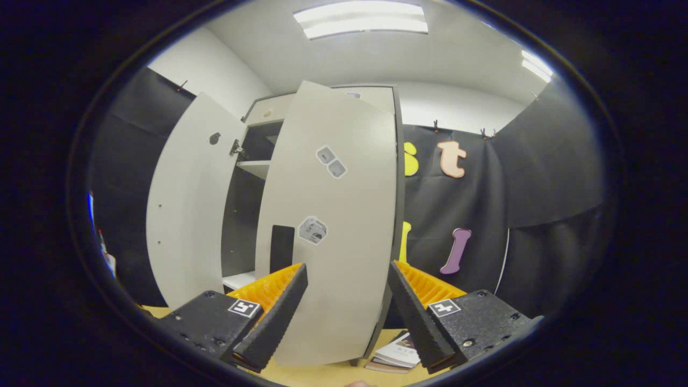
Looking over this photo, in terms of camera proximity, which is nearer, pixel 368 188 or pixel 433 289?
pixel 433 289

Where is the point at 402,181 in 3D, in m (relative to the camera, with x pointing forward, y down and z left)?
(0.349, -0.038, -0.121)

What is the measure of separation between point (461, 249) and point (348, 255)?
0.729 meters

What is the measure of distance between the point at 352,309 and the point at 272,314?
0.967 feet

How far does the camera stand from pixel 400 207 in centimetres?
33.3

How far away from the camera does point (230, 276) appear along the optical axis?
471 mm

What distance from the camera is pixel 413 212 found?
78.8 cm

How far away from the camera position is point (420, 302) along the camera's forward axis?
0.076 meters

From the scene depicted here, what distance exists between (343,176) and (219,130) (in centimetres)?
40.5

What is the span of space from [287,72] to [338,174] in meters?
1.990

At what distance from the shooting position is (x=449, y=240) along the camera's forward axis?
71.9 centimetres

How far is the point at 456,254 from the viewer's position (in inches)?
27.56

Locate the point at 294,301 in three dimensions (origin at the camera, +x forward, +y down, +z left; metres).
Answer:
(0.103, 0.088, 0.038)

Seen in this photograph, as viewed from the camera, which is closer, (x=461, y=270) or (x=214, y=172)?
(x=214, y=172)

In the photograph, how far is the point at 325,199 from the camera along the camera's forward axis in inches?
12.48

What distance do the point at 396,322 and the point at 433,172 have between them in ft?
3.203

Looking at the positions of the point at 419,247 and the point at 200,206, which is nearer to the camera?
the point at 200,206

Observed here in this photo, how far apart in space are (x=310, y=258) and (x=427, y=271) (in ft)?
2.298

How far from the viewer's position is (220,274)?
418 millimetres

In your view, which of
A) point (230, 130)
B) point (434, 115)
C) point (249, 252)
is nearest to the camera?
point (230, 130)

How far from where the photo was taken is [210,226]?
0.393 meters

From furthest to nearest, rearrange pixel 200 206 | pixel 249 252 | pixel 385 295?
pixel 249 252 > pixel 200 206 > pixel 385 295

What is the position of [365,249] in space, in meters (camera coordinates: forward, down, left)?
(0.314, 0.112, -0.039)
